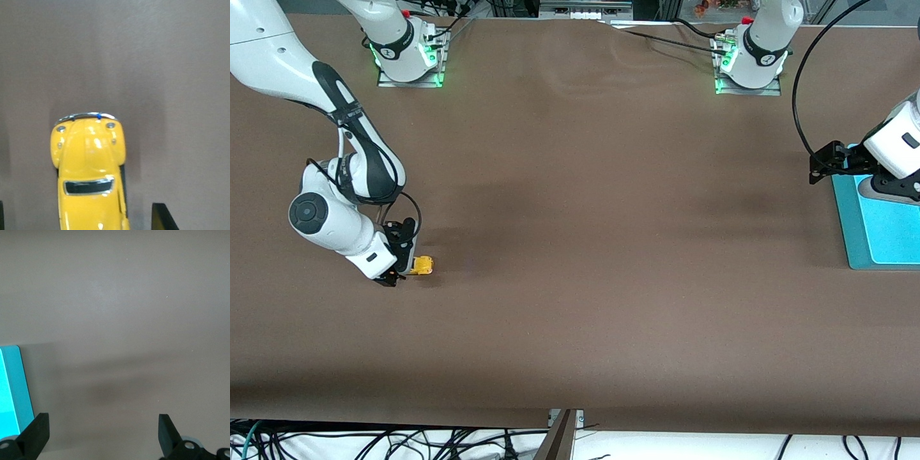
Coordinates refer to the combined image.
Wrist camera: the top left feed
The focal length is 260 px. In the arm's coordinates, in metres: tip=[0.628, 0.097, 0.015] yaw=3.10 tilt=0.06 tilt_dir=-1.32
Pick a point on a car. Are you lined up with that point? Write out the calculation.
Car: pixel (90, 197)
Where the gripper would land: (80, 208)
Error right in the picture ≈ 0.007 m
Error up in the picture ≈ 0.013 m
Picture right, in the arm's axes = (cos(yaw), sin(yaw)) = (cos(3.10), sin(3.10)) = (-0.999, 0.042)
Picture up, in the arm's axes = (-sin(yaw), cos(yaw)) = (-0.042, -0.999)
Move = error right × picture right + error up × picture up = 0.007 × (-0.999, 0.042) + 0.013 × (-0.042, -0.999) = (-0.008, -0.013) m
Target = tip + move = (0.628, 0.097) + (-0.008, -0.013) = (0.620, 0.084) m
Length of the move = √((-0.008)² + (-0.013)²) = 0.015 m
Lined up (within 0.02 m)? 0.015 < 0.02, so yes
